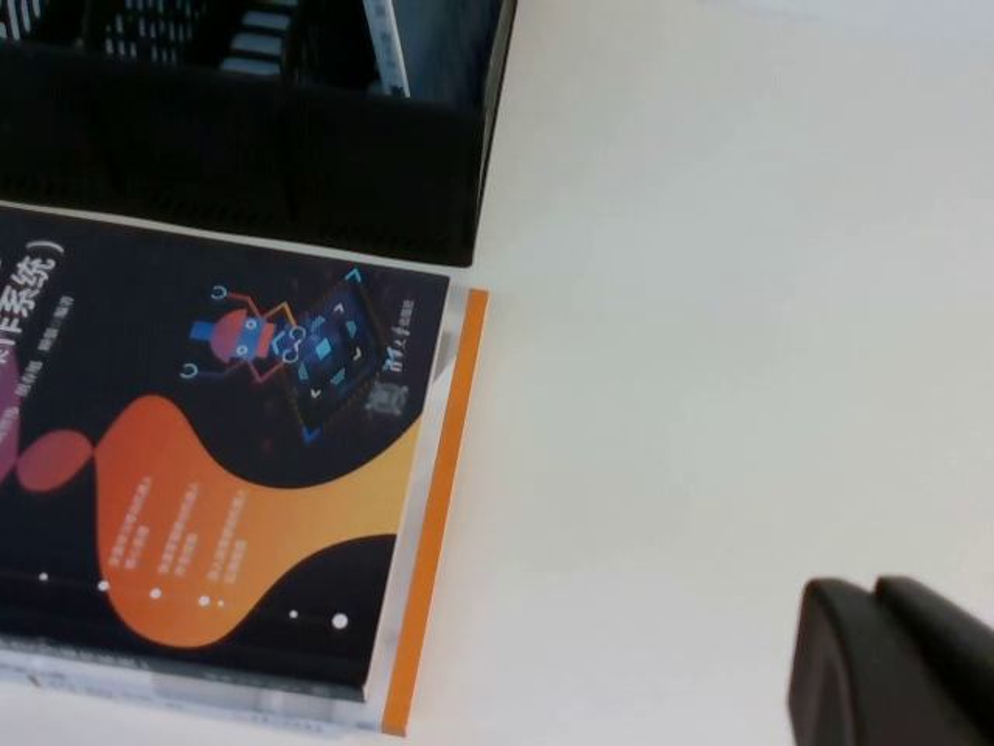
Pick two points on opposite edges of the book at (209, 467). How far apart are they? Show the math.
Physical span ≈ 16.4 cm
Endpoints: (172, 706), (245, 246)
Span in the image = √((245 - 172)² + (706 - 246)²) = 466 px
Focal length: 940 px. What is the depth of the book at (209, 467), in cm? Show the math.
Depth = focal length × physical span / span in the image = 940 × 16.4 / 466 = 33.1 cm
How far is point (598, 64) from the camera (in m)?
0.49
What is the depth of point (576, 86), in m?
0.48
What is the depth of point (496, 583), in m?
0.34
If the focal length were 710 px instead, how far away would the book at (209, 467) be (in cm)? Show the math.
Depth = focal length × physical span / span in the image = 710 × 16.4 / 466 = 25.0 cm
